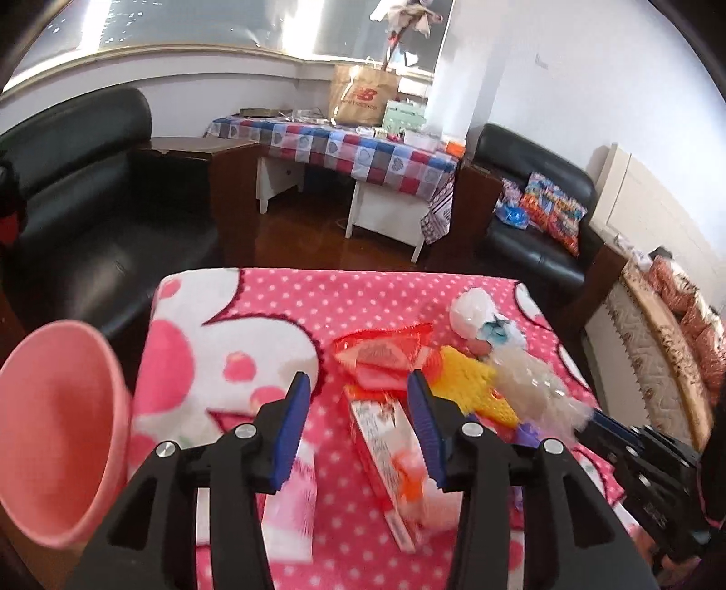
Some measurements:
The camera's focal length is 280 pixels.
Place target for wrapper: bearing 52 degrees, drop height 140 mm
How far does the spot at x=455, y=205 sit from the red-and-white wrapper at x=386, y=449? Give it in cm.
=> about 105.4 centimetres
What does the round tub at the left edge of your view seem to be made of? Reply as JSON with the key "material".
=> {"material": "plastic"}
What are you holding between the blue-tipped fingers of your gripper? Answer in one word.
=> Nothing
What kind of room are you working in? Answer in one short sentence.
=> It looks like a living space with black armchairs and a bed.
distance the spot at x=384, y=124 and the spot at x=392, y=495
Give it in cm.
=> about 154.4 centimetres
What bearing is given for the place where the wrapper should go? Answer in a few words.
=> 52 degrees
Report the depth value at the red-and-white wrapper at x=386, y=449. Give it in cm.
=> about 18.3 centimetres
